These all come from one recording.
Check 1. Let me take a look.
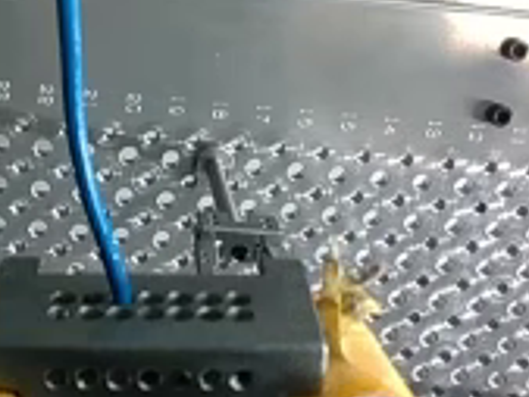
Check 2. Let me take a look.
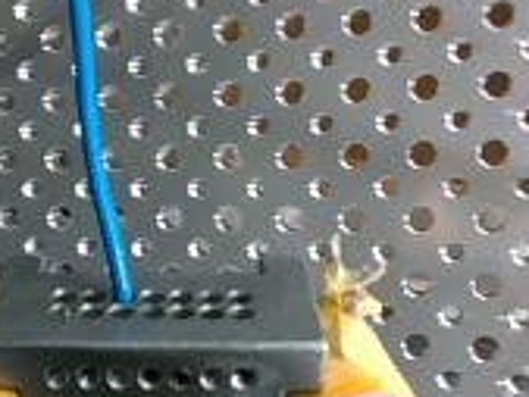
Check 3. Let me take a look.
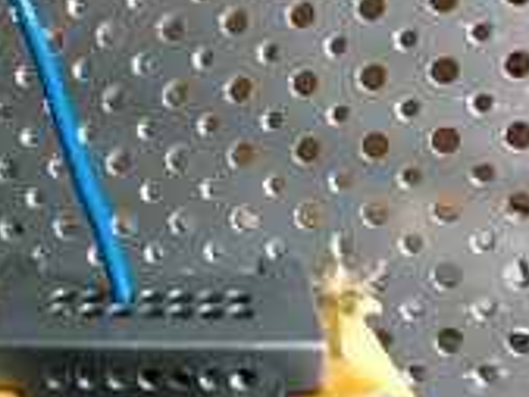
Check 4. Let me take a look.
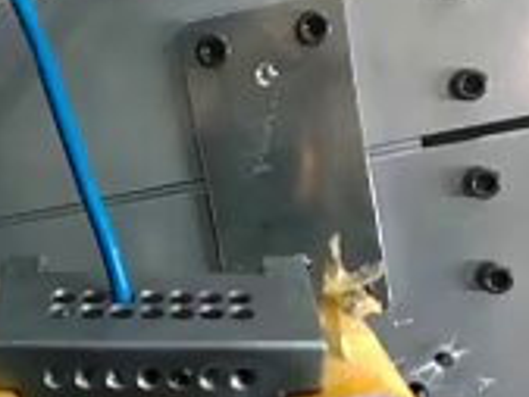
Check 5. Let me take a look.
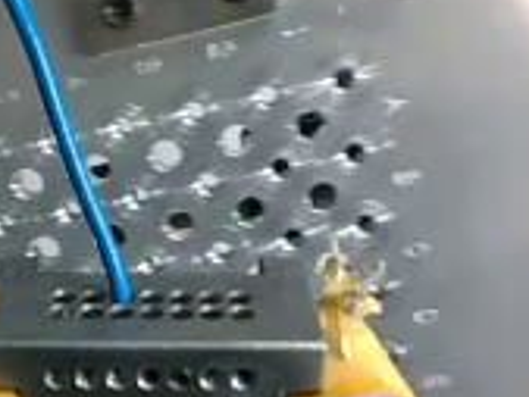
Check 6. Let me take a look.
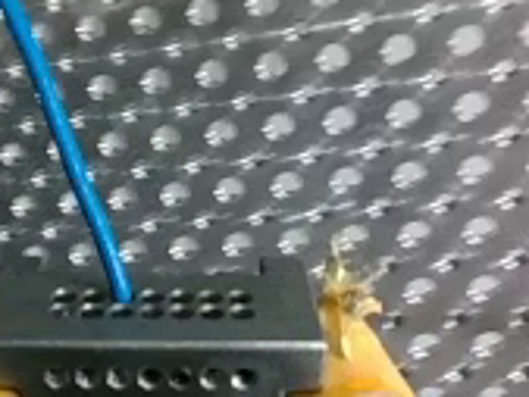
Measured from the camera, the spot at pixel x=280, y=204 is 32.8 cm away.
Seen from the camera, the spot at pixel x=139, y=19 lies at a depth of 32.1 cm.
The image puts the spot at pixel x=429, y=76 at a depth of 30.7 cm.
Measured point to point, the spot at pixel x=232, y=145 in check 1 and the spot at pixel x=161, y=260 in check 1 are 7.4 cm apart.
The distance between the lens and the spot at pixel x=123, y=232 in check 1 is 48.7 cm.
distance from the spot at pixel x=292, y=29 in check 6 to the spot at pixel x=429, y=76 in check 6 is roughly 4.6 cm
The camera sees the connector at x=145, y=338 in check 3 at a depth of 11.2 cm.
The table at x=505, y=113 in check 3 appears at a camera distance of 29.9 cm.
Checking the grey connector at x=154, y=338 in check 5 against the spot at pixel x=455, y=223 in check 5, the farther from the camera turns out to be the spot at pixel x=455, y=223 in check 5.
